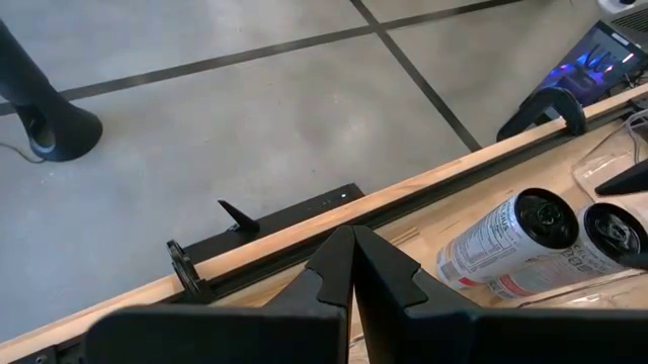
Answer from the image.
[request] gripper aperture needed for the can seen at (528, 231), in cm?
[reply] 5.5cm
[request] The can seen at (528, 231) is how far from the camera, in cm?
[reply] 25.6cm
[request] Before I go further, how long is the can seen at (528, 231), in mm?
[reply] 148mm
